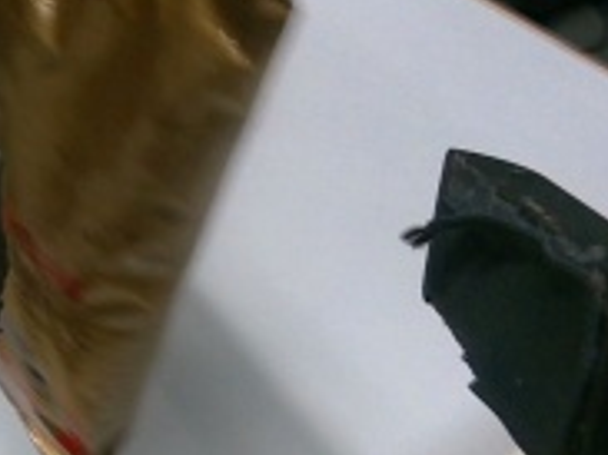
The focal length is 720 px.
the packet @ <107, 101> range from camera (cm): 12.3
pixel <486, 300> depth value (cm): 9.5
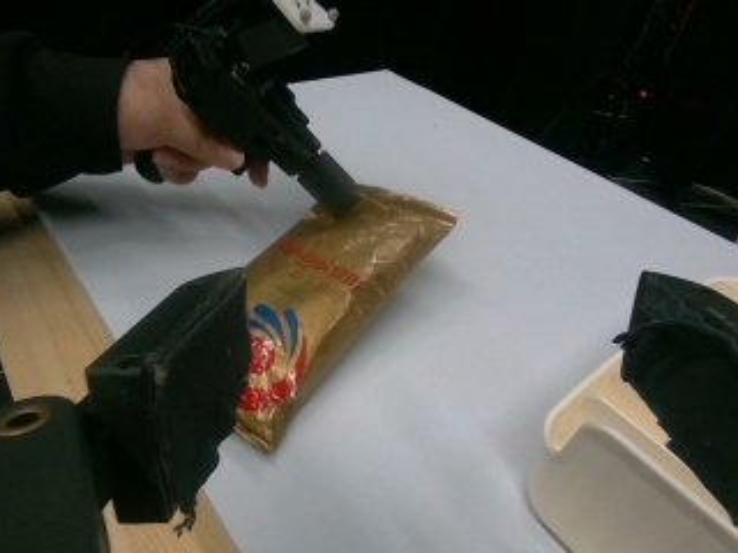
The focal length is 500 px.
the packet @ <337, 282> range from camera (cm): 29.8
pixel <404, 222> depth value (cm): 32.5
